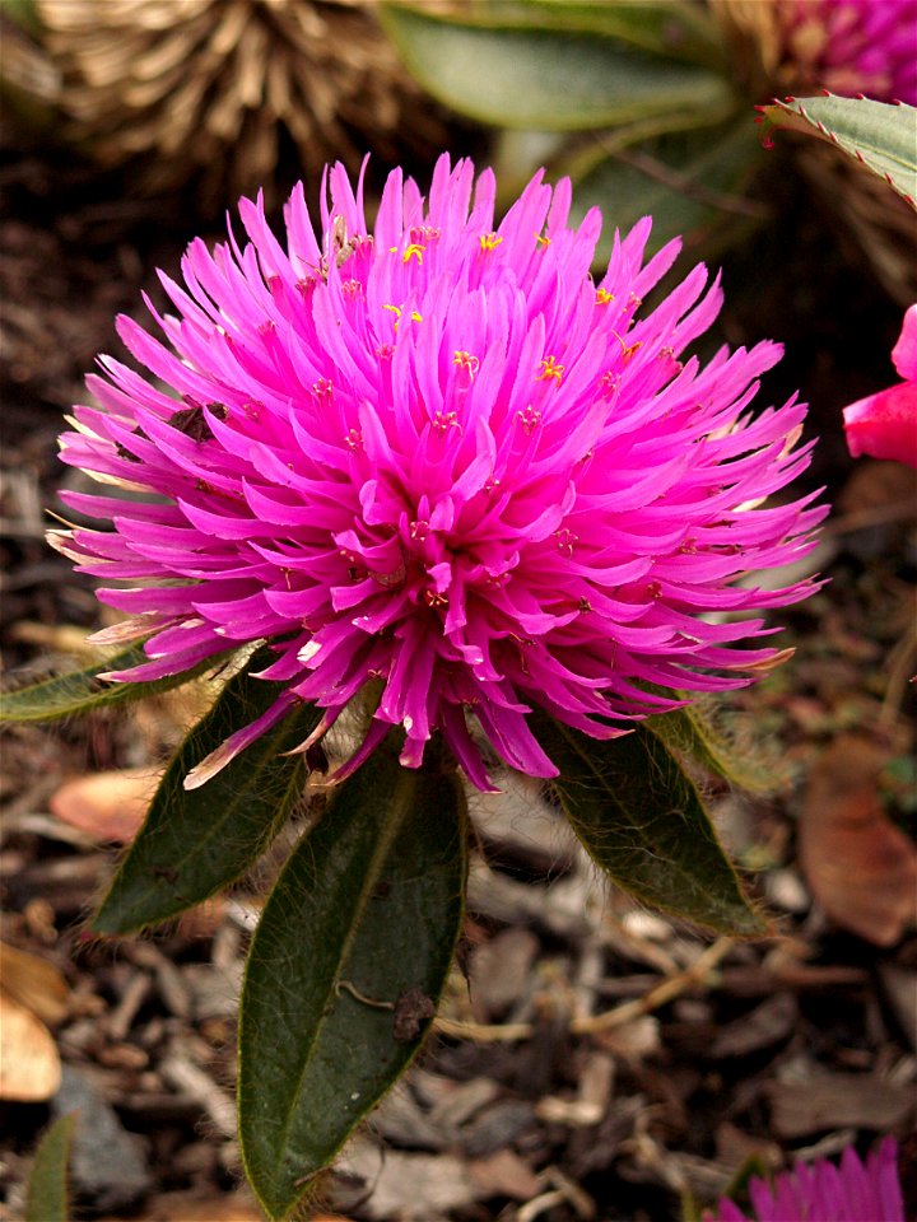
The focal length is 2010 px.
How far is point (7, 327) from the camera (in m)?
0.19
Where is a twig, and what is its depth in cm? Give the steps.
Pixel: (594, 1020)
Endpoints: (441, 1032), (731, 946)
Size in pixels = √((731 − 441)² + (1032 − 946)²) = 302 px
Actual size ≈ 2.3 cm
Depth = focal length × actual size / size in pixels = 2010 × 2.3 / 302 = 15.3 cm
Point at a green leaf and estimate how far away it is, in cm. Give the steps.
Pixel: (212, 812)
Endpoints: (127, 932), (285, 685)
Size in pixels = √((285 − 127)² + (932 − 685)²) = 293 px
Actual size ≈ 1.6 cm
Depth = focal length × actual size / size in pixels = 2010 × 1.6 / 293 = 11.0 cm
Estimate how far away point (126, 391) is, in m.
0.11
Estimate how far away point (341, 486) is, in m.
0.11
